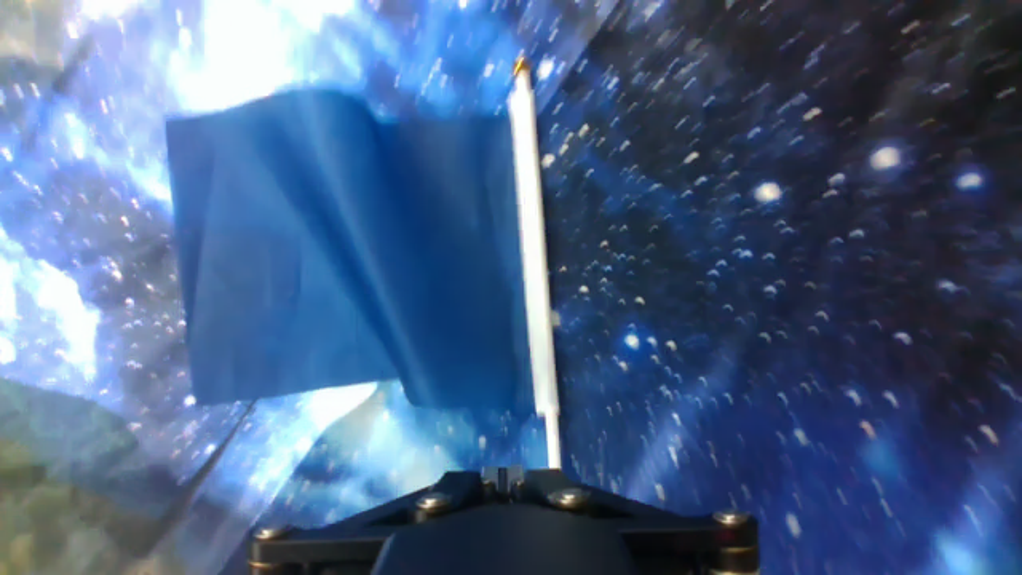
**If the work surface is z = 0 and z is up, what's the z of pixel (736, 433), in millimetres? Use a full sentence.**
Pixel (736, 433) is 0 millimetres above the work surface.

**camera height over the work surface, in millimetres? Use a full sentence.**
The camera is 326 millimetres above the work surface.

